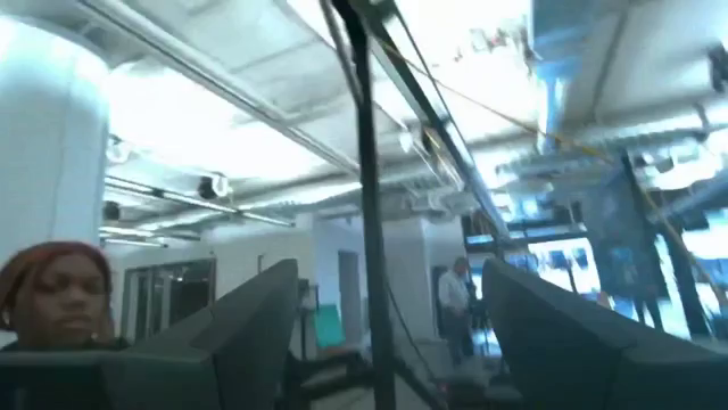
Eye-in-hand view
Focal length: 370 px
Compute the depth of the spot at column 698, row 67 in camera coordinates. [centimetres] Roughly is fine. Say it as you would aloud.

Two hundred fifty-three centimetres

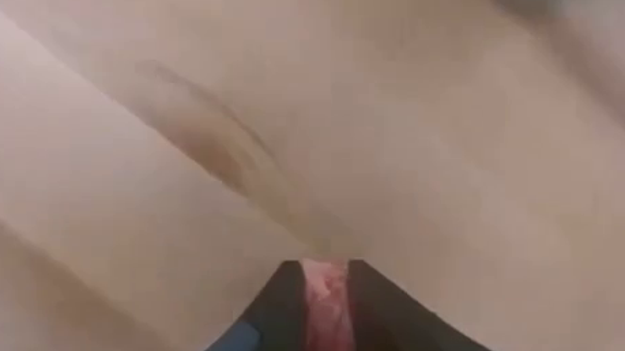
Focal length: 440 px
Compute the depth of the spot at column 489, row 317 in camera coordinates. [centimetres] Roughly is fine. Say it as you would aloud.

Fourteen centimetres

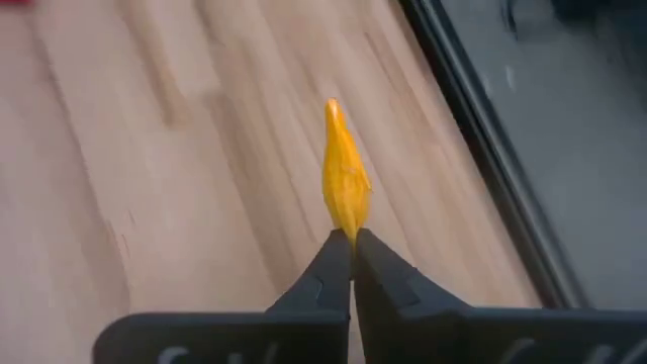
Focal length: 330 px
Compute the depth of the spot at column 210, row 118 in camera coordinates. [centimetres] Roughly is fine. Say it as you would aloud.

Thirty-two centimetres

